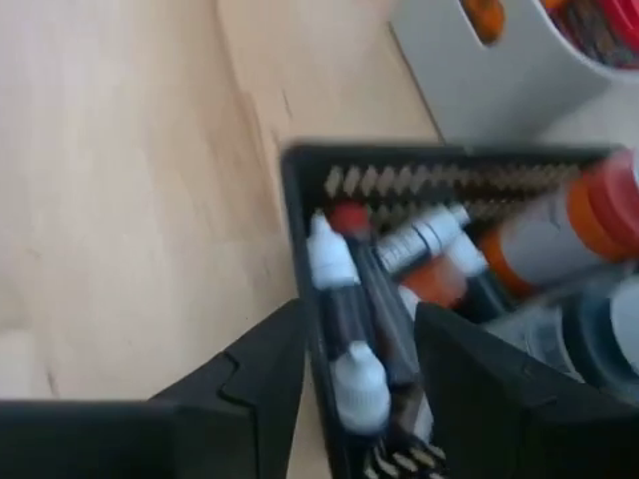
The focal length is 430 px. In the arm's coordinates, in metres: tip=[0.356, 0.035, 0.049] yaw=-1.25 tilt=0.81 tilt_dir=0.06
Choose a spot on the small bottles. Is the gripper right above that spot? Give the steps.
Small bottles: pixel (346, 319)
Spot straight below the gripper: (340, 335)
Offset right in the image ≈ 0.002 m
Offset up in the image ≈ 0.005 m
Image right, in the arm's axes = (cos(yaw), sin(yaw)) = (cos(-1.25), sin(-1.25)) = (0.315, -0.949)
Image up, in the arm's axes = (-sin(yaw), cos(yaw)) = (0.949, 0.315)
Move = offset right · image right + offset up · image up = 0.002 · (0.315, -0.949) + 0.005 · (0.949, 0.315) = (0.005, 0.000) m
New position = tip + move = (0.356, 0.035) + (0.005, 0.000) = (0.361, 0.035) m
Distance to move = √(0.005² + 0.000²) = 0.005 m
Lined up (within 0.02 m)? 0.005 < 0.02, so yes
